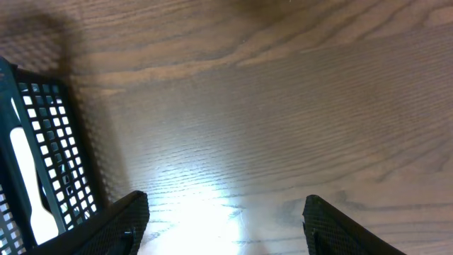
the dark basket located at column 42, row 142 observed depth - 21.7 cm
lateral correction for the dark basket located at column 42, row 142 - 17.4 cm to the left
